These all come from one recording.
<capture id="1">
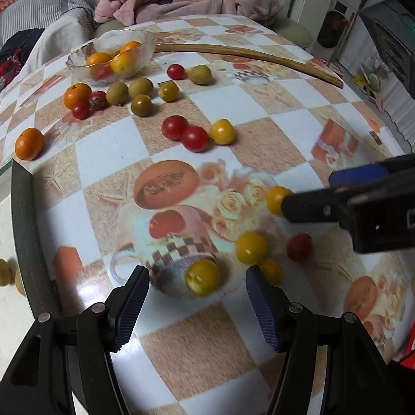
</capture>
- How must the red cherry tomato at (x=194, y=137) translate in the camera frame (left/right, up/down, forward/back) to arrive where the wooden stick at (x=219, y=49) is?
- right by 36 millimetres, up by 195 millimetres, forward by 72 millimetres
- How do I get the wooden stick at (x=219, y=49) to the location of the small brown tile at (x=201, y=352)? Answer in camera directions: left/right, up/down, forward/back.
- left by 31 millimetres, down by 351 millimetres, back by 105 millimetres
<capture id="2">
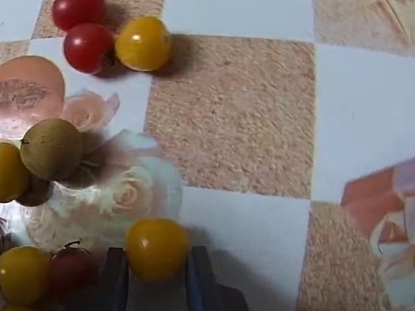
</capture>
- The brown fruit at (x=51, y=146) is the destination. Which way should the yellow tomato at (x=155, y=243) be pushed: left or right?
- left
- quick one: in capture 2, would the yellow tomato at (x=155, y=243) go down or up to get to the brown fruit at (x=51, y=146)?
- up
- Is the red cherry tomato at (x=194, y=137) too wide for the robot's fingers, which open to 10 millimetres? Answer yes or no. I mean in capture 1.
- yes
